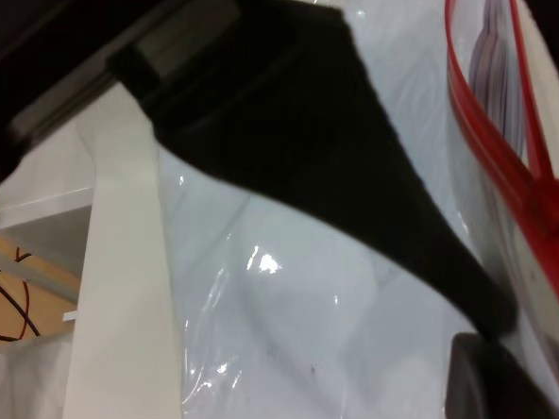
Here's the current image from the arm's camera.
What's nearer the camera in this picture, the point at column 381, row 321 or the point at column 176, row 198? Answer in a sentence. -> The point at column 381, row 321 is closer.
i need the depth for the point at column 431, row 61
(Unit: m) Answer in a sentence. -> Its depth is about 0.302 m.
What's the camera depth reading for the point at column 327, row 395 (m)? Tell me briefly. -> 0.242 m from the camera.
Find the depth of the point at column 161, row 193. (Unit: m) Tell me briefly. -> Close to 0.343 m.
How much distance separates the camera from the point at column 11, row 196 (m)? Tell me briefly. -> Depth: 0.991 m.
